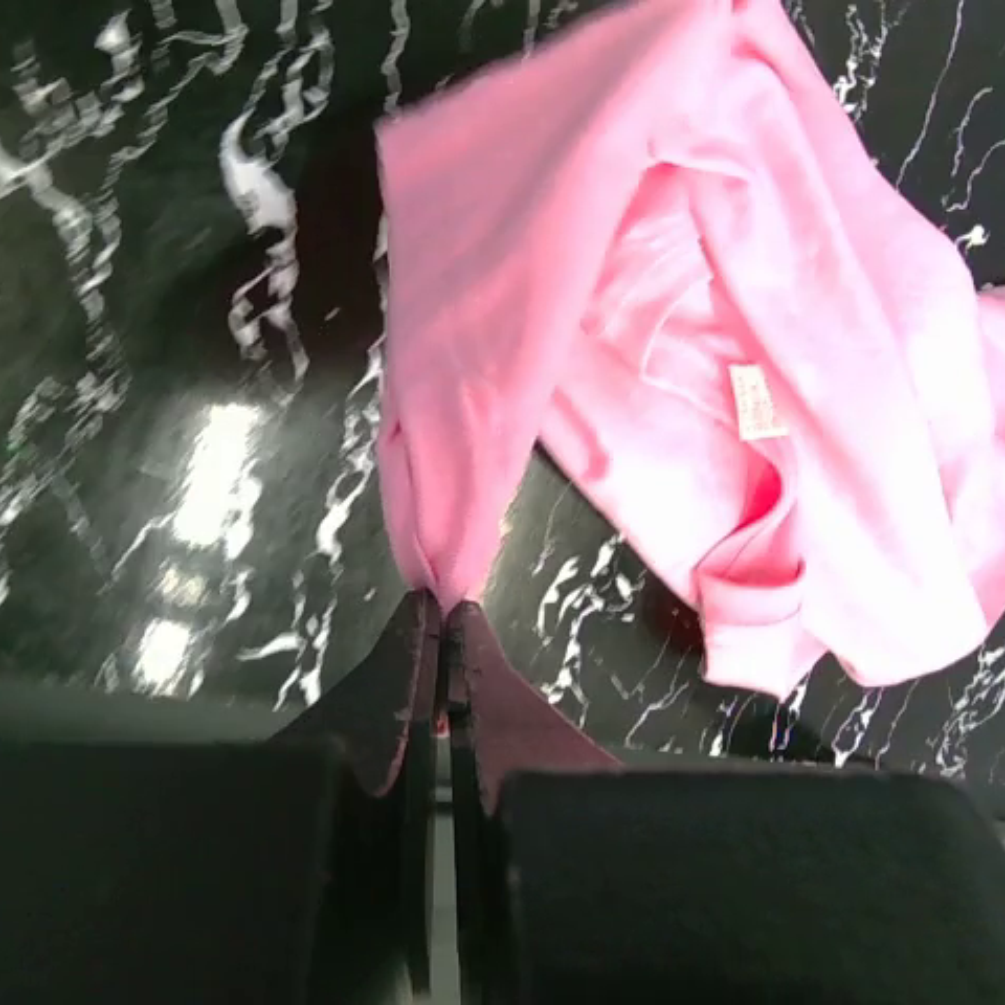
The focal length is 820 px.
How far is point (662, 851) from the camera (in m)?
0.032
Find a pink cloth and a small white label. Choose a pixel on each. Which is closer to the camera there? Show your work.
Pink cloth: pixel (648, 208), depth: about 28.6 cm
Small white label: pixel (758, 423), depth: about 33.3 cm
Depths: 28.6 < 33.3
Closer: pink cloth
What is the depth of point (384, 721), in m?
0.086
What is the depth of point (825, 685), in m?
0.451
